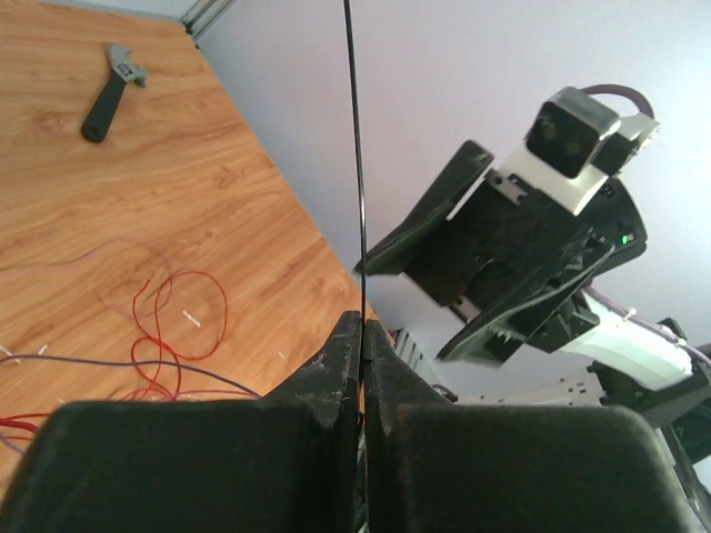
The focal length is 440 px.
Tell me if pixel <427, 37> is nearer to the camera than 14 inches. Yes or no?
no
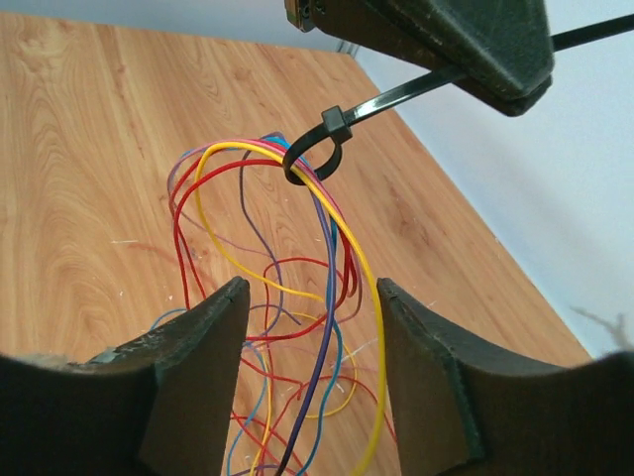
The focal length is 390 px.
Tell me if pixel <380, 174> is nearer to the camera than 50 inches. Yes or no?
yes
